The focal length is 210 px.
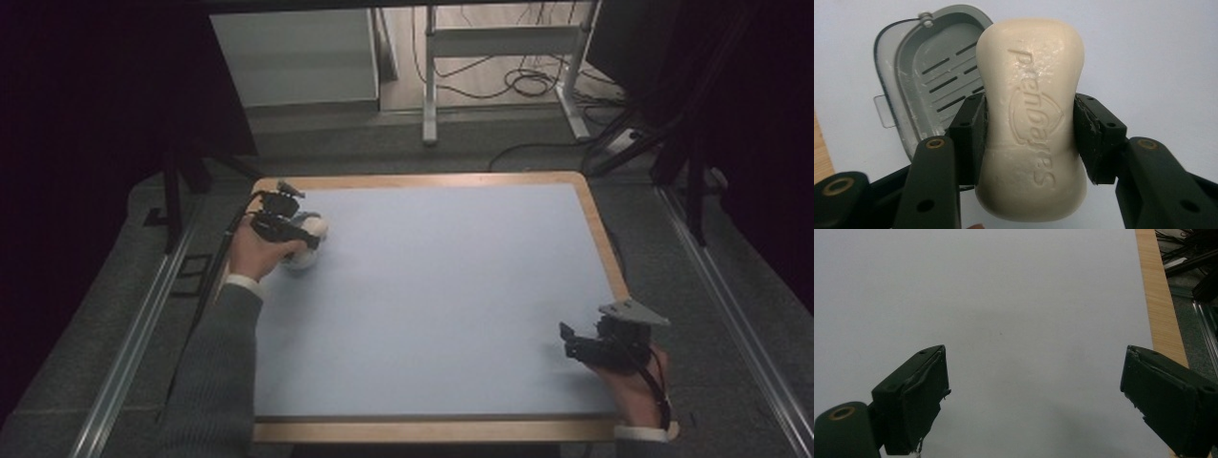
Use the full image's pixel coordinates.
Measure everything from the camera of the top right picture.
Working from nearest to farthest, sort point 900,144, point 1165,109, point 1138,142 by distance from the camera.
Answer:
point 1138,142, point 900,144, point 1165,109

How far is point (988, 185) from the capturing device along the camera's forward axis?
0.084 m

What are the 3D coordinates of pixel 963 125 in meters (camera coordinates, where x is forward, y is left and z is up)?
(0.074, 0.018, -0.004)

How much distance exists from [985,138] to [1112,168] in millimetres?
51

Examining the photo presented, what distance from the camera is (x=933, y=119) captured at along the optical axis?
155 mm

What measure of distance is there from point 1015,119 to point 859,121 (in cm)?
16.0

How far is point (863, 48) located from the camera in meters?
0.184

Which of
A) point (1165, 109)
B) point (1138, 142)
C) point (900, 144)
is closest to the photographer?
point (1138, 142)

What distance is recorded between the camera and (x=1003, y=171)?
3.23 inches

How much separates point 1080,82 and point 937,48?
128 millimetres

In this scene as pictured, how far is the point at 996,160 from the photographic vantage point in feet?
0.272

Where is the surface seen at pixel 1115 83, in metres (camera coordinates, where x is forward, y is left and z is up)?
(0.196, -0.096, 0.029)

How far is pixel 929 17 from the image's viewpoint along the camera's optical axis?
143mm

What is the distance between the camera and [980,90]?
149 mm

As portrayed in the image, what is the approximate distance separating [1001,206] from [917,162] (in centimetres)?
3.9

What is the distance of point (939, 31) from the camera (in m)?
0.153

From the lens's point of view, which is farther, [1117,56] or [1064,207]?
[1117,56]

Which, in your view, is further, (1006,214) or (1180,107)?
(1180,107)

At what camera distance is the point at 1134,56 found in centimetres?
20.2

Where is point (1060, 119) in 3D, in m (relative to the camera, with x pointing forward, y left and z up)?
(0.085, -0.019, -0.002)

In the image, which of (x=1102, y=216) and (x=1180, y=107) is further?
(x=1180, y=107)

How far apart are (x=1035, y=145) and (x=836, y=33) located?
8.41 inches
